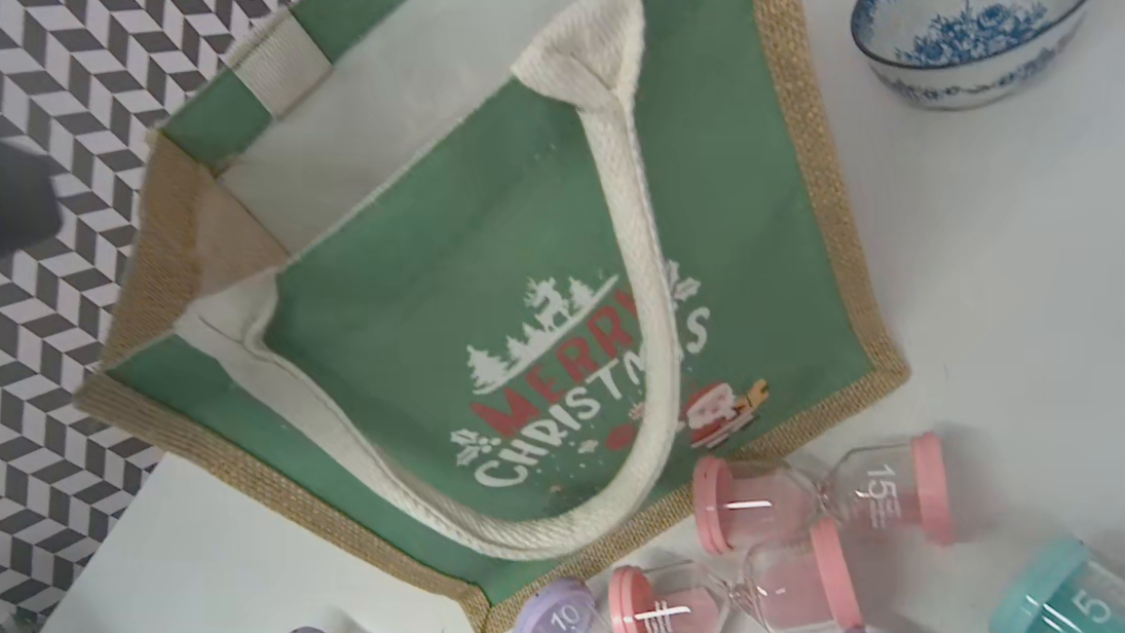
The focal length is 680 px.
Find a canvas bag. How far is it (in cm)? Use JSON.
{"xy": [511, 152], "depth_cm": 19.7}
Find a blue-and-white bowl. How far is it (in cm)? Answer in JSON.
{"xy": [970, 14], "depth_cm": 43.4}
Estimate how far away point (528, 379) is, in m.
0.258
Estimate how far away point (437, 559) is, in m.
0.340
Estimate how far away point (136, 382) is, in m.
0.215
